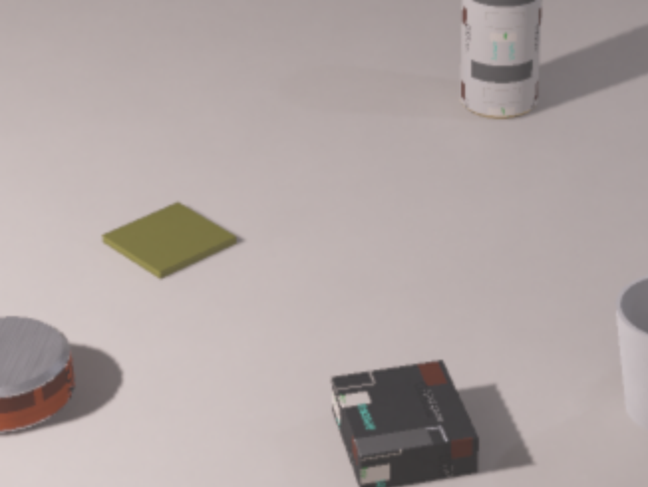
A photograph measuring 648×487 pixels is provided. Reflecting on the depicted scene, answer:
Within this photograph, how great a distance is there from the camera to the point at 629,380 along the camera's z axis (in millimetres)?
1021

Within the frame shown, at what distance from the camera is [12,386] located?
103.4 centimetres

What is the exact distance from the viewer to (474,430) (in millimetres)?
990

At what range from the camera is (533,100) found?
139.2 centimetres

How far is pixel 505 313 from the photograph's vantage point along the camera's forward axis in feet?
3.757

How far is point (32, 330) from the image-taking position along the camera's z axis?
108.3 centimetres

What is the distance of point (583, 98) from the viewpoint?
4.653 ft
